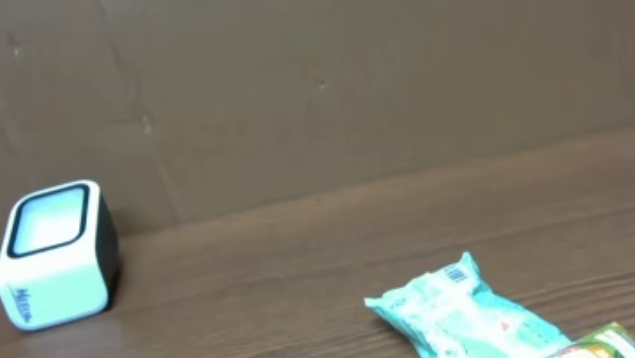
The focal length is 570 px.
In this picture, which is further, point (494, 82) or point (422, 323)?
point (494, 82)

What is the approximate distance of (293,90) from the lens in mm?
621

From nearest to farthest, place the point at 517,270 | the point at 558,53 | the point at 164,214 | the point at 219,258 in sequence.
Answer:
the point at 517,270 → the point at 219,258 → the point at 558,53 → the point at 164,214

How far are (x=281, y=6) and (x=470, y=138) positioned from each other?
0.828ft

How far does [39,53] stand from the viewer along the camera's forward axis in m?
0.601

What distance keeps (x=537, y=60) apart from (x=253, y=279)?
0.379m

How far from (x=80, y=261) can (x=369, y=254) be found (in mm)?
255

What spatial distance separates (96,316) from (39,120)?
0.796 feet

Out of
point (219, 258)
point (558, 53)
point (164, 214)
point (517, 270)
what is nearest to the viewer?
point (517, 270)

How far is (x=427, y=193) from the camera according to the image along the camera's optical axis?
1.942 ft

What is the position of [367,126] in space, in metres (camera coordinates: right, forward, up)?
(0.056, 0.637, 0.058)

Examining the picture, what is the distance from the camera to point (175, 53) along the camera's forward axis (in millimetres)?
605

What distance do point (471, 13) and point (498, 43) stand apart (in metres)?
0.044

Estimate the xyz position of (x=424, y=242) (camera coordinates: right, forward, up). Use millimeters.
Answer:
(94, 503, -56)

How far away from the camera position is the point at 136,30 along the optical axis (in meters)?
0.595

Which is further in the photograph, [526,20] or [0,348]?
[526,20]

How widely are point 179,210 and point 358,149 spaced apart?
0.221 m

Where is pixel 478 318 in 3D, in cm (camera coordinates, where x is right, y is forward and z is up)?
(10.1, 35.6, -8.8)

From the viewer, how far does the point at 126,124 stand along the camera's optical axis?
2.068ft

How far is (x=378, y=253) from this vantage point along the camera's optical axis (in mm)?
505

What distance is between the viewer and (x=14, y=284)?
500 millimetres

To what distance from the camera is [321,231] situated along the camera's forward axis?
56.4 cm

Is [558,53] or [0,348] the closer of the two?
[0,348]
